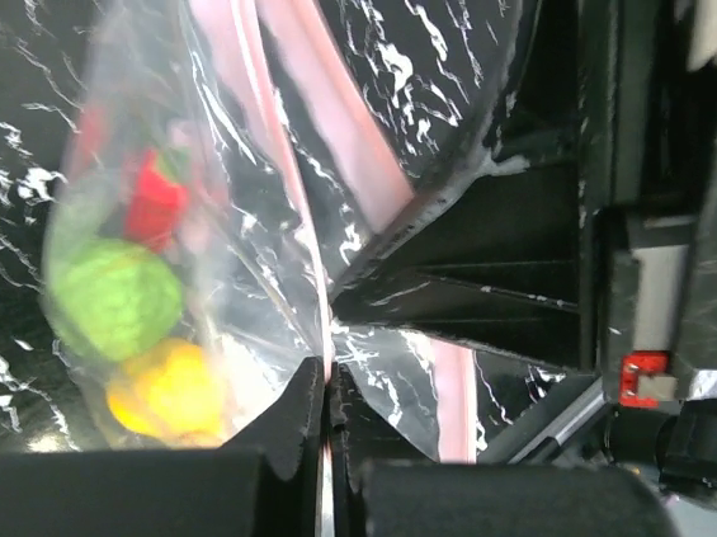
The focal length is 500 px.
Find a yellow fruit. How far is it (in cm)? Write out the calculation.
Location: (165, 392)
Edges: (107, 391), (222, 391)
Size in pixels = 222 - 107 = 115 px
Actual size ≈ 7.9 cm
Distance from the camera = focal length × actual size / size in pixels = 500 × 7.9 / 115 = 34.3 cm
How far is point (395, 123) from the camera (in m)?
0.45
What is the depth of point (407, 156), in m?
0.45
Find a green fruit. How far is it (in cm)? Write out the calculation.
Location: (118, 298)
Edges: (56, 331), (168, 268)
Size in pixels = √((168 - 56)² + (331 - 268)²) = 129 px
Actual size ≈ 8.9 cm
Distance from the camera = focal length × actual size / size in pixels = 500 × 8.9 / 129 = 34.5 cm
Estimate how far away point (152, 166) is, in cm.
36.3
